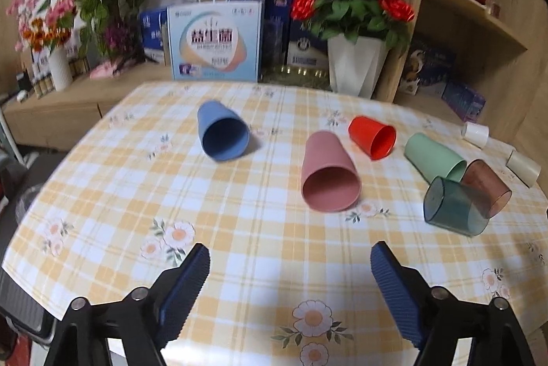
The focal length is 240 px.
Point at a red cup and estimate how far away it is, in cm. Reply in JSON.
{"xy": [373, 136], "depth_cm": 35.7}
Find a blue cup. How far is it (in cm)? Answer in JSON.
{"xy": [222, 134], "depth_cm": 36.6}
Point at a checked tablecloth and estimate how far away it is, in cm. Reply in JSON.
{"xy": [251, 232], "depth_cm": 26.8}
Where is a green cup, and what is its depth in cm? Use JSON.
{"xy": [431, 156], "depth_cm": 34.0}
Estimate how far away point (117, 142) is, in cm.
36.1
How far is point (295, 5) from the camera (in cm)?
43.2
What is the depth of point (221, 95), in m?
0.51
